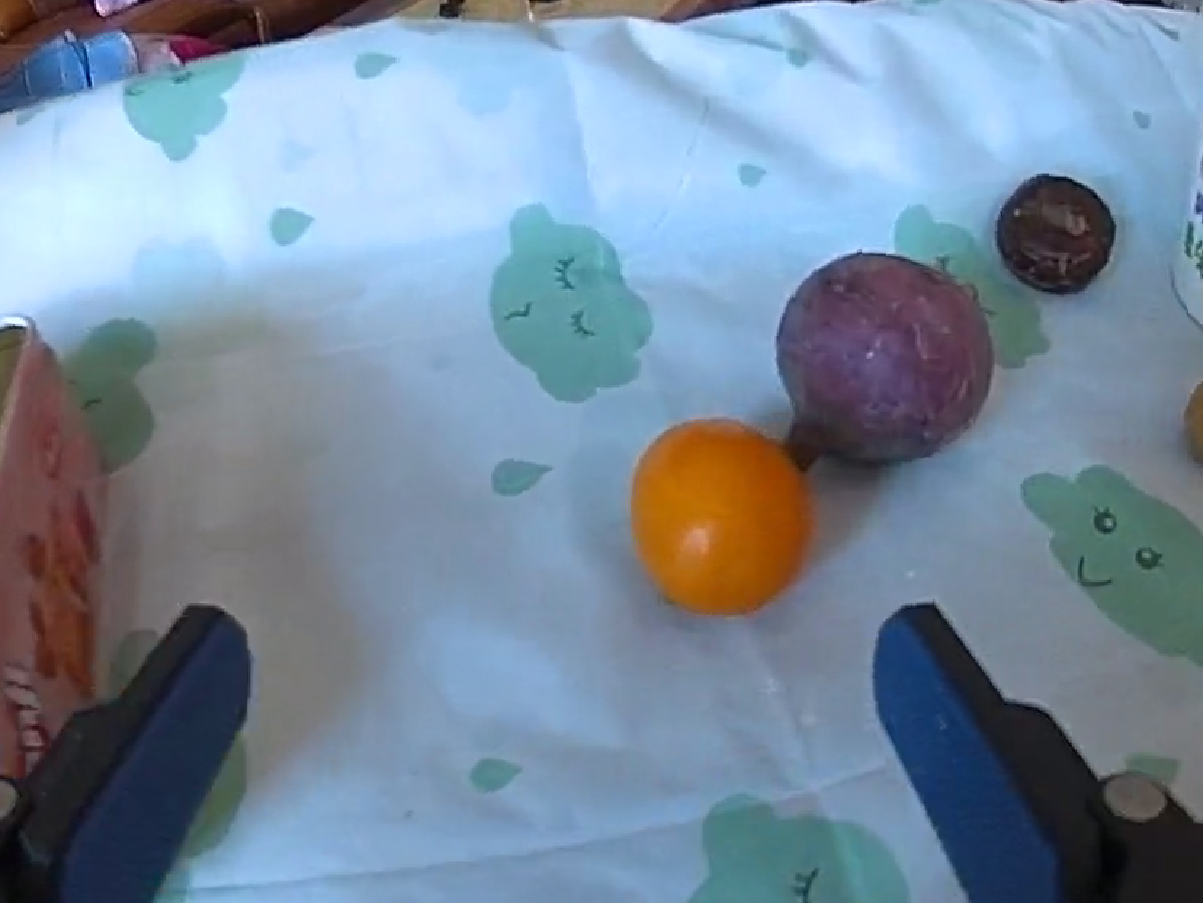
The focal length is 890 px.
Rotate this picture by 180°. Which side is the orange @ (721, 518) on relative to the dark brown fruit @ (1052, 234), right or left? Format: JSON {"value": "right"}
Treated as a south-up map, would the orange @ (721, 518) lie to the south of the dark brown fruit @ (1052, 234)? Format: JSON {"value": "no"}
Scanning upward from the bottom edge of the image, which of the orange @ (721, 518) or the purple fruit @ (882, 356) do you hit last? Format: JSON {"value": "the purple fruit"}
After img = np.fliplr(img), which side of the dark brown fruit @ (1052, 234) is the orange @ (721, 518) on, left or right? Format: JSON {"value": "right"}
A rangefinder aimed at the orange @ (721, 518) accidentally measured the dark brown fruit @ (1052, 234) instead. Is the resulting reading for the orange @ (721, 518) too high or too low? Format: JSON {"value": "too high"}
